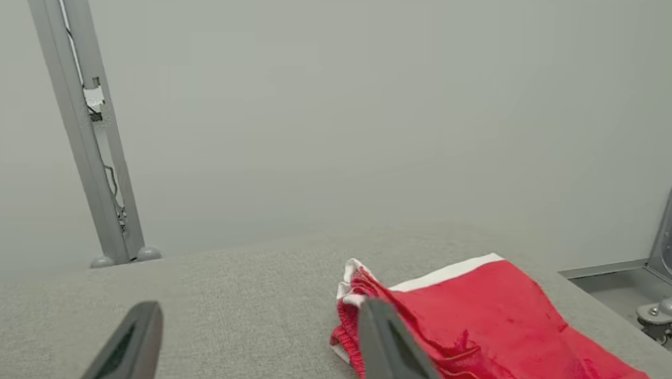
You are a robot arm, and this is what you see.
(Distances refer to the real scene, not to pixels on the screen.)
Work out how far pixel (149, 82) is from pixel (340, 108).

approx. 27.5 cm

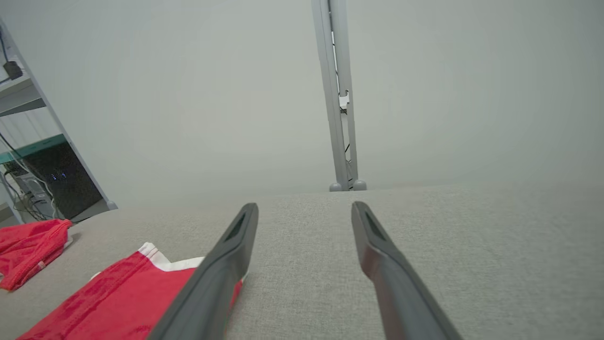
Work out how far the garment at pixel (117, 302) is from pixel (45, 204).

approx. 190.4 cm

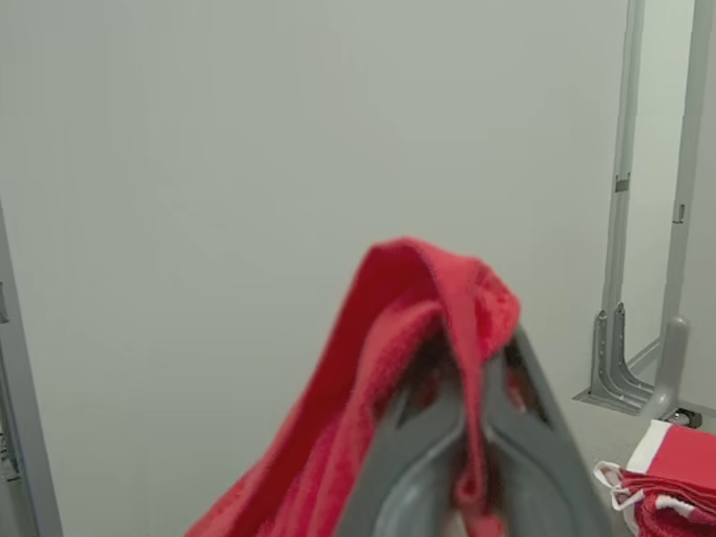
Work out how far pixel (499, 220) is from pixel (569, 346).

approx. 34.3 cm

